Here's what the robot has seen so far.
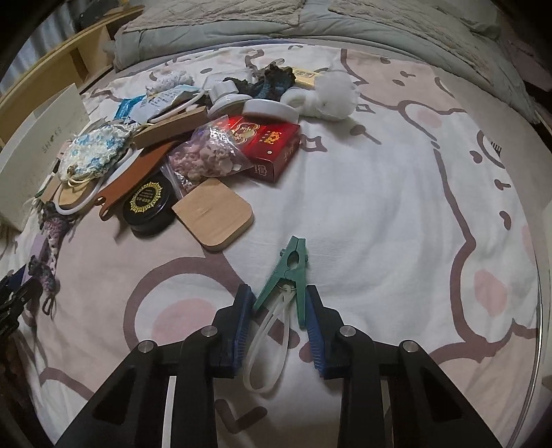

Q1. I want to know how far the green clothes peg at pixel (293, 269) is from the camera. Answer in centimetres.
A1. 12.5 cm

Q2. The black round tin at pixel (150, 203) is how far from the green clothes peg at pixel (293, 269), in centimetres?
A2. 11.4 cm

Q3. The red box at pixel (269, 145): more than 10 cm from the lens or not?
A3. yes

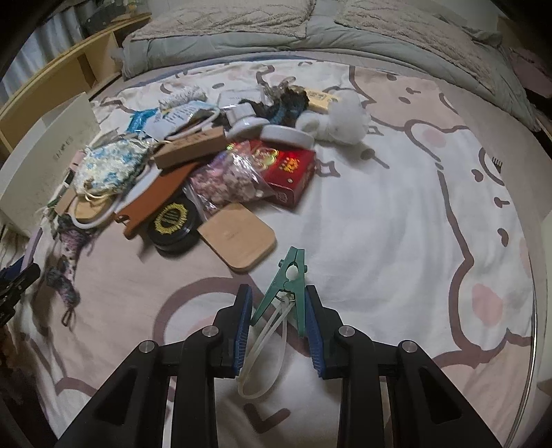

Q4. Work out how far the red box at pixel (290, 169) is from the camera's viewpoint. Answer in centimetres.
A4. 16.9 cm

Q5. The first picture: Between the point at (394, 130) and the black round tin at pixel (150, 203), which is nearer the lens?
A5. the black round tin at pixel (150, 203)

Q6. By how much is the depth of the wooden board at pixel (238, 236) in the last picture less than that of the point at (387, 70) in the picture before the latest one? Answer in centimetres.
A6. 11.5 cm

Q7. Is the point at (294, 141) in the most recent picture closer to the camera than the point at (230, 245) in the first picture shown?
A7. no

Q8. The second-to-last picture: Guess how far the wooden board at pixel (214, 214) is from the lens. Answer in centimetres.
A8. 14.0 cm

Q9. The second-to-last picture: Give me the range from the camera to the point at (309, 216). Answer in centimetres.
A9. 14.5 cm

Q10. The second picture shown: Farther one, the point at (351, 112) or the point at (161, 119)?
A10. the point at (161, 119)

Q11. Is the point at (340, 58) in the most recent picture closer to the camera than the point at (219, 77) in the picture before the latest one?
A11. no

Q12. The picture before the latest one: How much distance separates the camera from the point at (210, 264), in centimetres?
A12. 13.1 cm

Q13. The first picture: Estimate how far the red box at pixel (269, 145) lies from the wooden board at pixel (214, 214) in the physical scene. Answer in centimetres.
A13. 6.5 cm

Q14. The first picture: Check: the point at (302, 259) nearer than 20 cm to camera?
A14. yes

